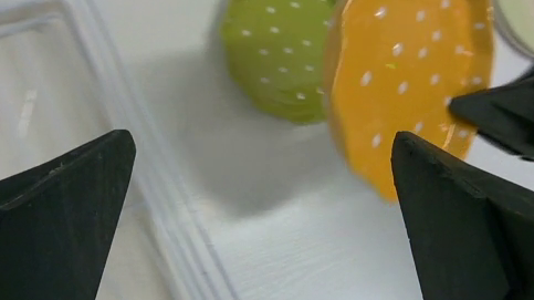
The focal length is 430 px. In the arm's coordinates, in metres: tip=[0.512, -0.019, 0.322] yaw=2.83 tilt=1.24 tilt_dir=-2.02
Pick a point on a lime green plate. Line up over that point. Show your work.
Lime green plate: at (280, 48)
Where the gripper would land: (156, 204)
Error right in the picture ~ 0.127 m
Error up in the picture ~ 0.184 m
Picture right, in the arm's axes = (cos(yaw), sin(yaw)) = (cos(2.83), sin(2.83)) = (-0.952, 0.307)
Picture up, in the arm's axes = (-sin(yaw), cos(yaw)) = (-0.307, -0.952)
Move = error right * picture right + error up * picture up = 0.127 * (-0.952, 0.307) + 0.184 * (-0.307, -0.952) = (-0.177, -0.136) m
Goal = tip + move = (0.512, -0.019) + (-0.177, -0.136) = (0.335, -0.155) m
Length of the move = sqrt((-0.177)**2 + (-0.136)**2) = 0.223 m
Lined up before moving (within 0.02 m)? 0.223 >= 0.02, so no
